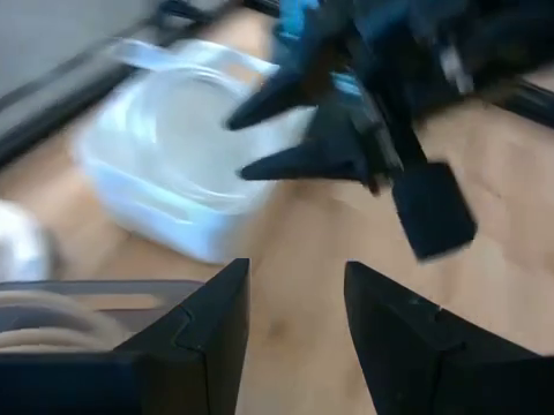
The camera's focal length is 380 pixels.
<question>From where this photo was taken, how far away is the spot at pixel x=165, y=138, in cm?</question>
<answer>about 31.4 centimetres</answer>
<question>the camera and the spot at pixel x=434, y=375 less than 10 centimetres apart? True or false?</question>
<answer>true</answer>
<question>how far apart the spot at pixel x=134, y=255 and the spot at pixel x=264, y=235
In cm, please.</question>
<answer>about 11.3 centimetres</answer>
